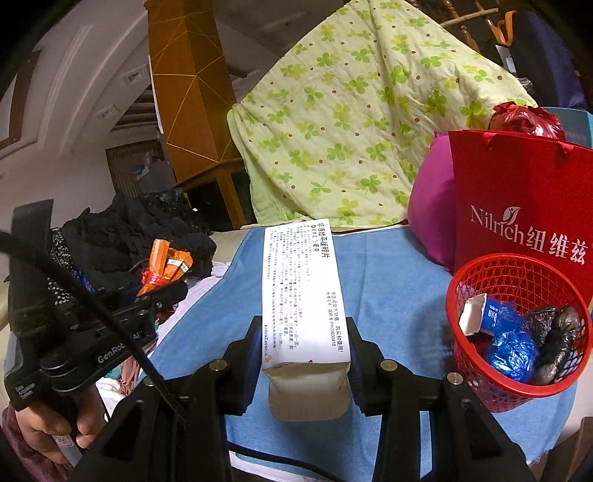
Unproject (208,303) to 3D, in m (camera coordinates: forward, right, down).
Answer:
(0.659, -0.285, 0.133)

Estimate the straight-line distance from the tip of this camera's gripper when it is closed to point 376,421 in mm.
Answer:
233

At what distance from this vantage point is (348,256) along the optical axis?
680 millimetres

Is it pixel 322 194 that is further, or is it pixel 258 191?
pixel 258 191

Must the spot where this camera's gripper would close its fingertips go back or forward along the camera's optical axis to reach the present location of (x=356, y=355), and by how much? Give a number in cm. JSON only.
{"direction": "back", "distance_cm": 4.5}

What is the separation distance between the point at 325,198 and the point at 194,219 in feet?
2.195

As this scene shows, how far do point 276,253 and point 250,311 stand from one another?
46.7 centimetres

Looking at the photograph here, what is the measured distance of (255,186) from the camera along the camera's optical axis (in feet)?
4.040

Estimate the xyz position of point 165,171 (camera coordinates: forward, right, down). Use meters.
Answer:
(3.566, -2.586, -1.706)

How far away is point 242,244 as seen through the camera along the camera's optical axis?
0.908m

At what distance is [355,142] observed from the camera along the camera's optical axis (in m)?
0.966

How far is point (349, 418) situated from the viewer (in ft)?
0.825

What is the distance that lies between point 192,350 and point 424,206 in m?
0.691

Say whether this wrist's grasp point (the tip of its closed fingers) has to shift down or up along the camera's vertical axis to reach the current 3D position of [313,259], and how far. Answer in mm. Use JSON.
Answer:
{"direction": "up", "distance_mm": 37}

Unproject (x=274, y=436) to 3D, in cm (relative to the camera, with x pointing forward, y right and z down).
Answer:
(25.0, -3.7, 25.0)

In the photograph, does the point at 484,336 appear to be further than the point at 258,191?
No

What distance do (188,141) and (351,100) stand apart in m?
0.899

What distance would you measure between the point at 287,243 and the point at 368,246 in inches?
24.08

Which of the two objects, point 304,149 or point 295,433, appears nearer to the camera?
point 295,433

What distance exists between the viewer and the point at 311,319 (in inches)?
3.99

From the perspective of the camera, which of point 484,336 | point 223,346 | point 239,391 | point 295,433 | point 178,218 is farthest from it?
point 178,218

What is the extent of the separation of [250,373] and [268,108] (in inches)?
51.37

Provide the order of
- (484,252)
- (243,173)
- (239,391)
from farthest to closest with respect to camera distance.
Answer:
(243,173) > (484,252) > (239,391)

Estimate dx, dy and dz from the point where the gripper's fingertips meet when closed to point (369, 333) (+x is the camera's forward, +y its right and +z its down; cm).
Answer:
(25.3, 12.3, 9.4)

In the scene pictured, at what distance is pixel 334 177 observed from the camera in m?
1.041

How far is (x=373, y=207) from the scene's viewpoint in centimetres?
93.7

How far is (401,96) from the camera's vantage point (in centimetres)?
63.7
